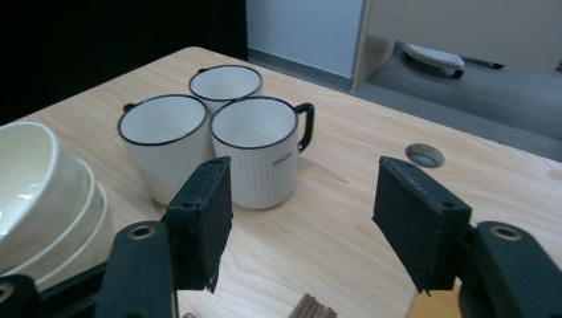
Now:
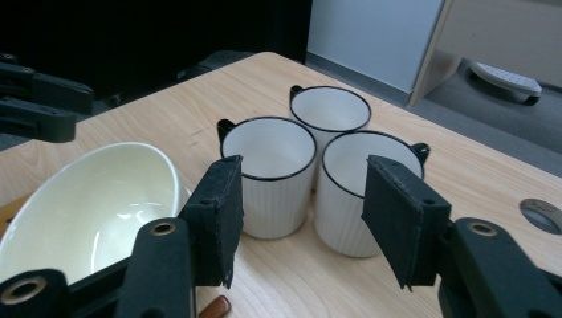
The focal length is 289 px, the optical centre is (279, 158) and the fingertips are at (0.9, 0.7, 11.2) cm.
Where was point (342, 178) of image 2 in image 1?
[229, 136]
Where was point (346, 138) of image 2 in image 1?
[236, 105]
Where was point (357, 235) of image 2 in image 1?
[258, 187]
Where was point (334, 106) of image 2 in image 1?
[231, 81]
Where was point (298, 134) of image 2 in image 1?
[193, 106]
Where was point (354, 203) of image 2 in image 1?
[242, 156]
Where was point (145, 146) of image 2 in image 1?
[28, 123]
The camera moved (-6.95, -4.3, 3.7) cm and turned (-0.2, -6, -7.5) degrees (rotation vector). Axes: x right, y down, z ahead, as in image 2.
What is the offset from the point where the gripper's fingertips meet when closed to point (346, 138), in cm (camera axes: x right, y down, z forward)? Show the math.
In image 1: (236, 105)
Lens distortion: small
Without the rotation = (236, 105) rotated by (0.2, 6, 7.5) degrees = (274, 101)
Parallax in x = 274 − 346 = -72 px
Pixels from centre = 274 − 279 = -5 px
Depth = (focal length × move right − pixels from centre × move ahead) ÷ parallax = (289 × (-6.95) − (-5) × 3.7) ÷ (-72) = (-2008.55 − (-18.5)) ÷ (-72) = -1990.05 ÷ (-72) = 27.6 cm
Right of the camera = (x − centre x) × depth ÷ focal length = (346 − 279) × 27.6 ÷ 289 = 6.4 cm
Down from the camera = (y − centre y) × depth ÷ focal length = (138 − 158) × 27.6 ÷ 289 = -1.9 cm
From the fingertips = (right, down, depth) − fingertips = (6.4, -1.9, 27.6) − (0.9, 0.7, 11.2) = (5.5, -2.6, 16.4) cm
Between the fingers? no
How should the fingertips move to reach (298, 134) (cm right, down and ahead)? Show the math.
In image 1: (193, 106)
Lens distortion: small
Without the rotation = (193, 106) rotated by (0.2, 6, 7.5) degrees = (232, 98)
Parallax in x = 232 − 298 = -66 px
Pixels from centre = 232 − 279 = -47 px
Depth = (focal length × move right − pixels from centre × move ahead) ÷ parallax = (289 × (-6.95) − (-47) × 3.7) ÷ (-66) = (-2008.55 − (-173.9)) ÷ (-66) = -1834.65 ÷ (-66) = 27.8 cm
Right of the camera = (x − centre x) × depth ÷ focal length = (298 − 279) × 27.8 ÷ 289 = 1.8 cm
Down from the camera = (y − centre y) × depth ÷ focal length = (134 − 158) × 27.8 ÷ 289 = -2.3 cm
From the fingertips = (right, down, depth) − fingertips = (1.8, -2.3, 27.8) − (0.9, 0.7, 11.2) = (0.9, -3.0, 16.6) cm
Between the fingers? no
